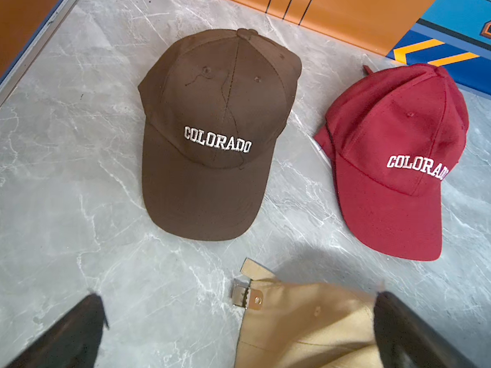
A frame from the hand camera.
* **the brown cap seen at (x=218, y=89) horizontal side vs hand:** left
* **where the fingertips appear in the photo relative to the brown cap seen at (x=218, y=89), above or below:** below
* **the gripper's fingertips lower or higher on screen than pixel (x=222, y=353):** higher
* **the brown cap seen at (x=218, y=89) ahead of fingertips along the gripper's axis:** 21.6 centimetres
